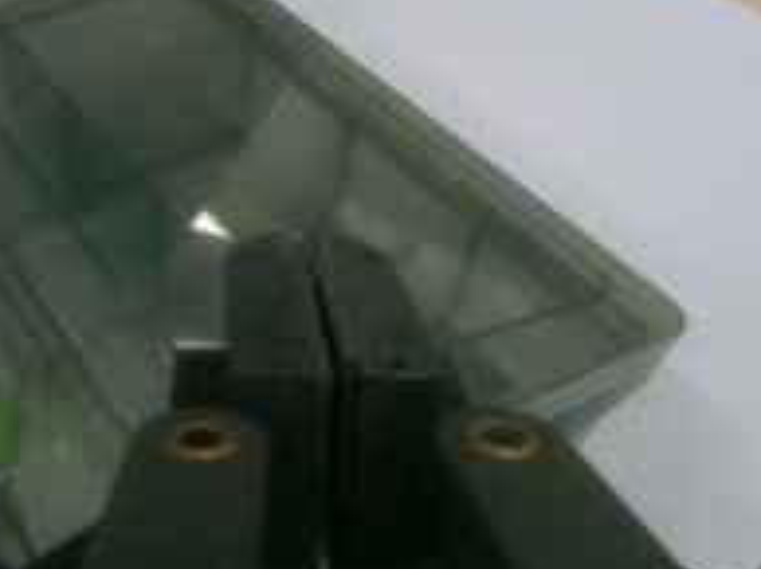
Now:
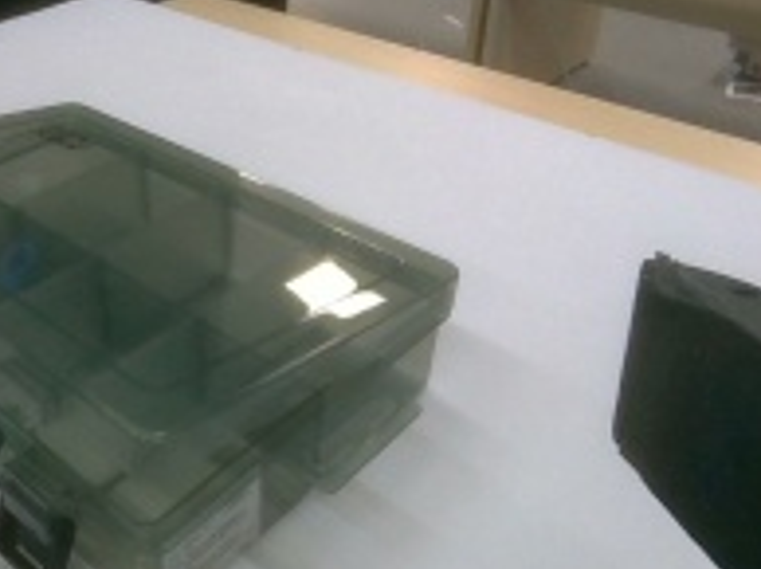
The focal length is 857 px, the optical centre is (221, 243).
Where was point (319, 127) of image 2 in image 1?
[498, 0]
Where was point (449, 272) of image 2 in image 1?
[670, 323]
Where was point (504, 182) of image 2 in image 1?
[743, 127]
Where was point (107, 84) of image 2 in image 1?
out of view
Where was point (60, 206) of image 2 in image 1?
[128, 92]
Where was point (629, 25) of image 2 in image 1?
out of view
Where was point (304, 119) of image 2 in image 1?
out of view
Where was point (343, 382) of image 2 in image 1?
hidden
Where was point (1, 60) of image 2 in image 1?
out of view
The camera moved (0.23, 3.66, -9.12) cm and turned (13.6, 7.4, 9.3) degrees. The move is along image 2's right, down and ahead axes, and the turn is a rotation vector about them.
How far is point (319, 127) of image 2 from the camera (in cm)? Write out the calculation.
In image 1: (498, 0)
Lens distortion: small
Corrected for the turn = (498, 0) rotated by (-13.6, -7.4, -9.3) degrees = (348, 183)
Disparity in y = 183 − 127 = 56 px
Pixels from centre = 183 − 243 = -60 px
Depth = (focal length × move down − pixels from centre × move ahead) ÷ disparity = (857 × 3.66 − (-60) × (-9.12)) ÷ 56 = (3136.62 − 547.2) ÷ 56 = 2589.42 ÷ 56 = 46.2 cm
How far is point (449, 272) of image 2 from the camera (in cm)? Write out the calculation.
In image 1: (670, 323)
Lens distortion: small
Corrected for the turn = (670, 323) rotated by (-13.6, -7.4, -9.3) degrees = (575, 460)
Disparity in y = 460 − 272 = 188 px
Pixels from centre = 460 − 243 = 217 px
Depth = (focal length × move down − pixels from centre × move ahead) ÷ disparity = (857 × 3.66 − 217 × (-9.12)) ÷ 188 = (3136.62 − (-1979.04)) ÷ 188 = 5115.66 ÷ 188 = 27.2 cm
